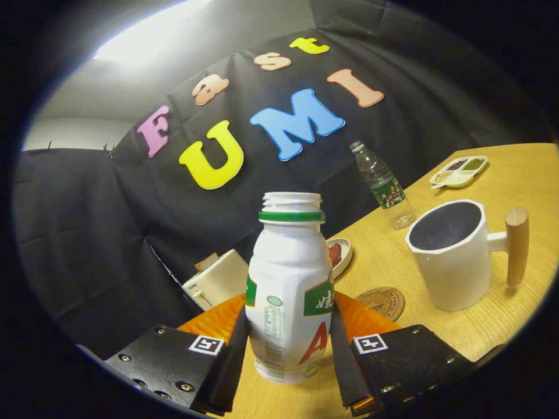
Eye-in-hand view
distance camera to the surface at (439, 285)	98 mm.
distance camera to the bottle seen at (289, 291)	89 mm.
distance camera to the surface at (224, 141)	826 mm.
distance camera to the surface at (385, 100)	659 mm.
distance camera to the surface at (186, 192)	857 mm.
